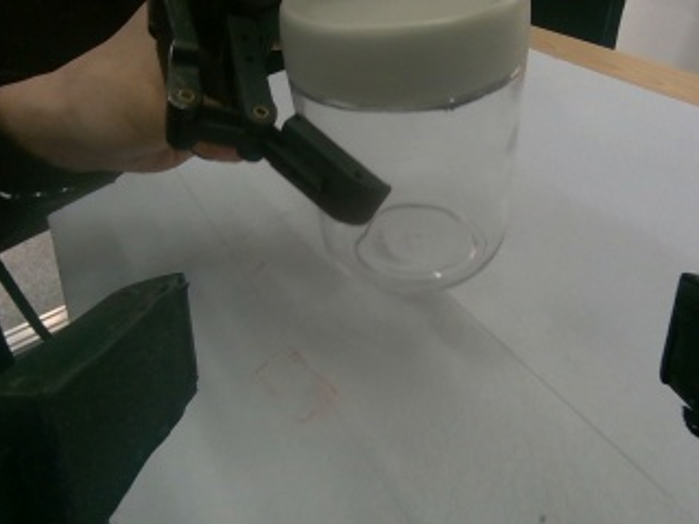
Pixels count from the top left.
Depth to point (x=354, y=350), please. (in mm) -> About 263 millimetres
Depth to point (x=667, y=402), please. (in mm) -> About 212 millimetres
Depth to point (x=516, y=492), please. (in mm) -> About 197 millimetres
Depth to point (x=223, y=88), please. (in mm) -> About 169 millimetres
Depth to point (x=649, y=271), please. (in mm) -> About 268 millimetres
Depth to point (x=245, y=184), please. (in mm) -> About 398 millimetres
